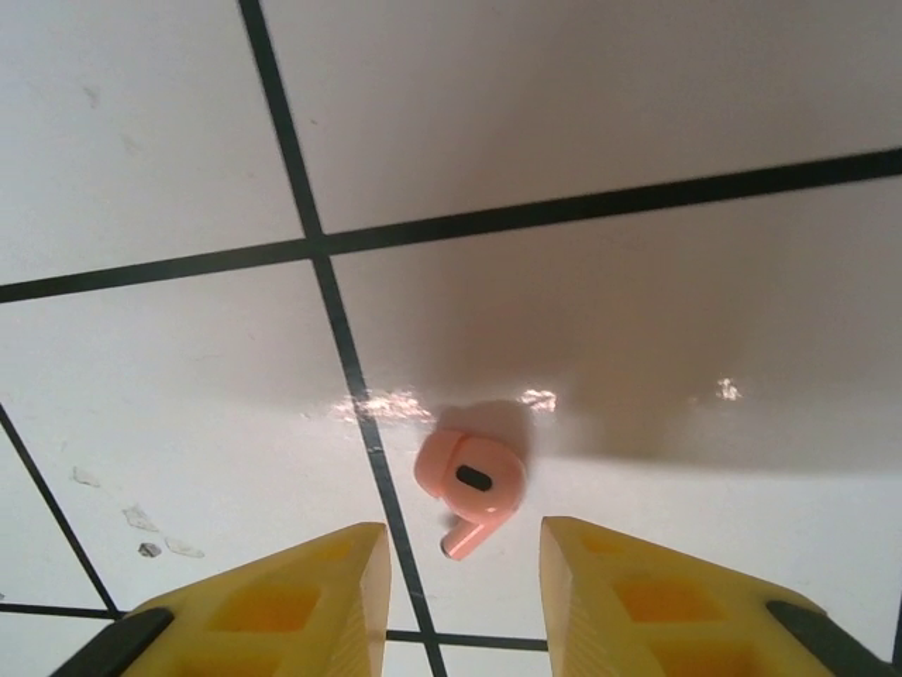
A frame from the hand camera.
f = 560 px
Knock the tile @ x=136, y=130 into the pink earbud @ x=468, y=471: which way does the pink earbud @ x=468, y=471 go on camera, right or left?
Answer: right
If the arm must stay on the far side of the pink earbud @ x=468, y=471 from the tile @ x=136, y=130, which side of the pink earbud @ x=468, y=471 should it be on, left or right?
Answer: right
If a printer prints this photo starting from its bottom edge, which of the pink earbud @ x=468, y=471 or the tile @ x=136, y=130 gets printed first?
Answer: the pink earbud
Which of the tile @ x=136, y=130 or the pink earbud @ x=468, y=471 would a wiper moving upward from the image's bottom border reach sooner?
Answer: the pink earbud
